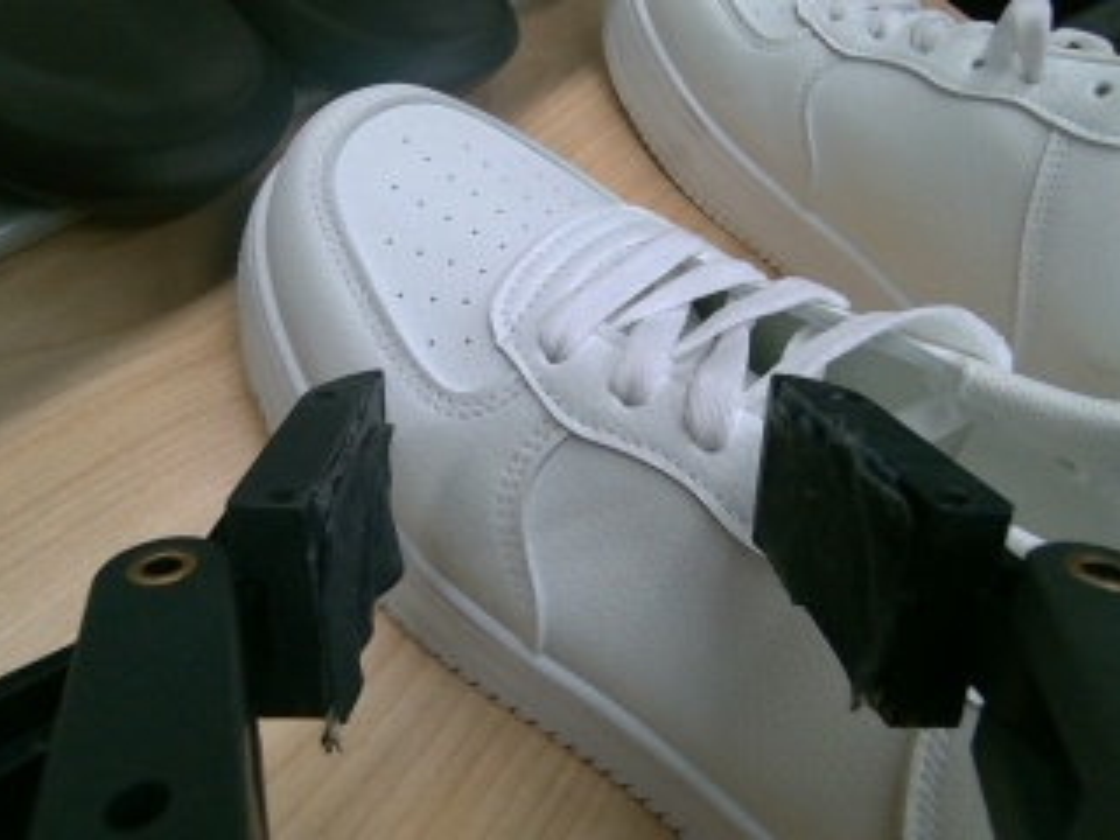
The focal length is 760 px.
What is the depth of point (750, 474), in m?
0.114
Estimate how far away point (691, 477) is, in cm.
11.7
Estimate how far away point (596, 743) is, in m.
0.158
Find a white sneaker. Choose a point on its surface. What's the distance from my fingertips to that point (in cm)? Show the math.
Where the fingertips would meet: pixel (568, 433), depth ≈ 11.2 cm
White sneaker: pixel (453, 267), depth ≈ 16.1 cm
Forward = object depth − fingertip depth = 16.1 − 11.2 = 4.9 cm
Right of the fingertips ≈ -2.0 cm
Down from the fingertips ≈ -3.4 cm
Total distance = √(forward² + right² + down²) = √(4.9² + (-2.0)² + (-3.4)²) = 6.3 cm
